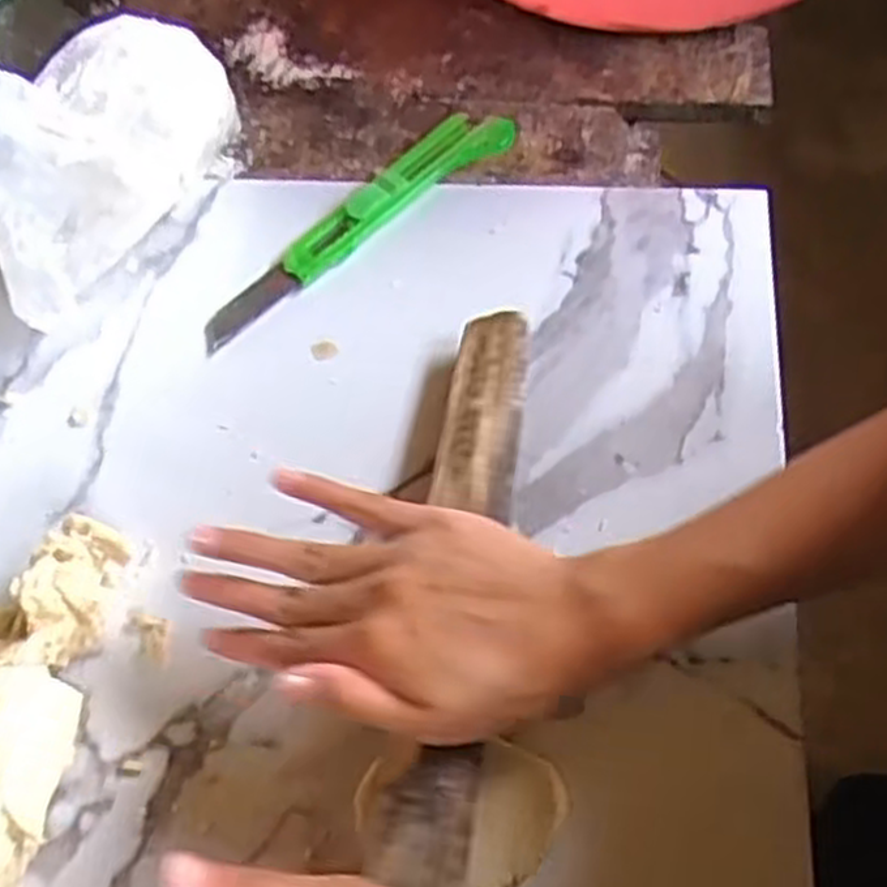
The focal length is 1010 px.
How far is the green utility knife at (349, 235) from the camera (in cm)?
51.9
